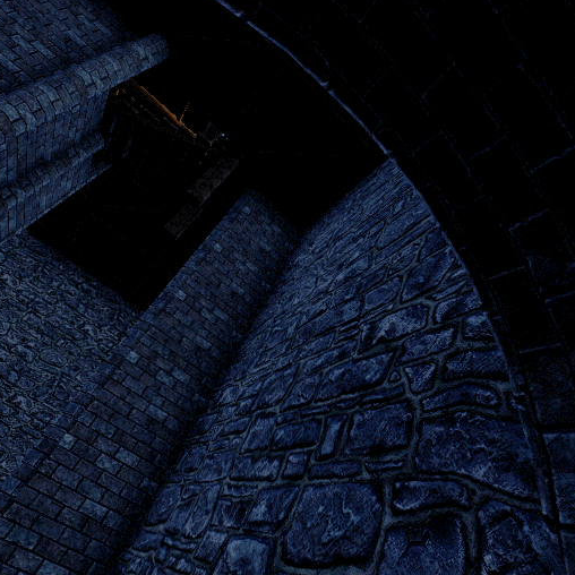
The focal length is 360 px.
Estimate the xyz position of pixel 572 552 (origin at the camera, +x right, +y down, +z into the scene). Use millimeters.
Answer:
(949, 884, 1172)

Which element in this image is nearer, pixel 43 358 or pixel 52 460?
pixel 52 460

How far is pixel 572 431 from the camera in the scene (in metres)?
1.33

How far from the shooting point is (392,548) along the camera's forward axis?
1.93 m

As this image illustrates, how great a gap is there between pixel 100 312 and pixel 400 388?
1603 cm

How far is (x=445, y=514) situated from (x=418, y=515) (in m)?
0.17

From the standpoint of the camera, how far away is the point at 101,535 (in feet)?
16.5

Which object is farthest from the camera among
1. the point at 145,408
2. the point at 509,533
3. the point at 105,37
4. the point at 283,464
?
the point at 105,37

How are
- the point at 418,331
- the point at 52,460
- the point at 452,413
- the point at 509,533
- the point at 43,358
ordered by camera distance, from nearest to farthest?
the point at 509,533 → the point at 452,413 → the point at 418,331 → the point at 52,460 → the point at 43,358

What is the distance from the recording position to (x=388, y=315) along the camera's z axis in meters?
3.52

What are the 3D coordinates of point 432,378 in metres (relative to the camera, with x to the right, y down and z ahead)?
(1.02, 0.64, 2.51)

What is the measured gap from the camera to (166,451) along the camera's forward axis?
232 inches

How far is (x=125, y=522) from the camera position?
17.1 feet

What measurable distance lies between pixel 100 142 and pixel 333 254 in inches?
215

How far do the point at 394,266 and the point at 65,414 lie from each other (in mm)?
5218

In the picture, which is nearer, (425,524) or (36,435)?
(425,524)

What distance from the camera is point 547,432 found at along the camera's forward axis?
4.57 feet

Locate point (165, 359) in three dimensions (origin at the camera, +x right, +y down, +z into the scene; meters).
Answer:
(-2.16, 1.29, 6.48)

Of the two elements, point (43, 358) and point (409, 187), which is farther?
point (43, 358)

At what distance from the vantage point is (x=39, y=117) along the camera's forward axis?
5.59 meters

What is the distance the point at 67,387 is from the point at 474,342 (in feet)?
51.7

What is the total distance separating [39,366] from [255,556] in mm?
14561

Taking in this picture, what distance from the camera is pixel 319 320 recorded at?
480cm
